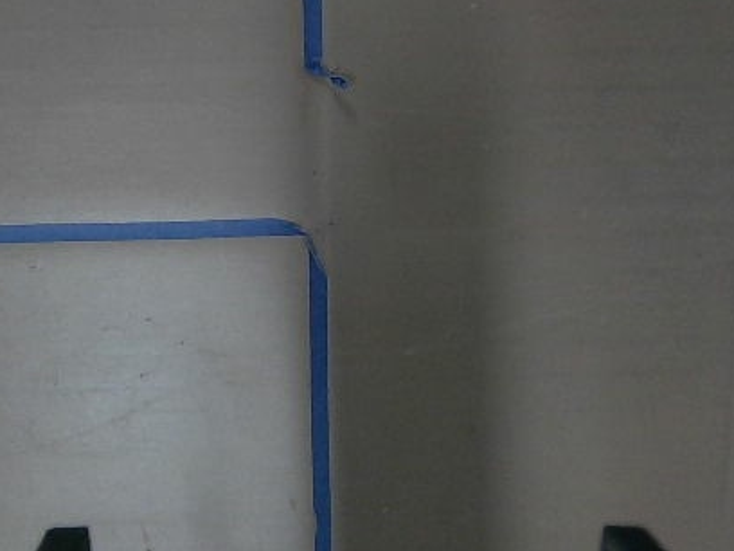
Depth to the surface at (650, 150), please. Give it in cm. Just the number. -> 47
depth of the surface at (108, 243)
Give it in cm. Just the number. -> 45
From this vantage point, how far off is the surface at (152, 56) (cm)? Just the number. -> 44
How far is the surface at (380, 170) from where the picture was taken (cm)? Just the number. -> 46
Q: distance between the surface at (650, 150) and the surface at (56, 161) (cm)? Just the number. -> 33
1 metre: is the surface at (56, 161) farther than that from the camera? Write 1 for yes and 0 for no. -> 0
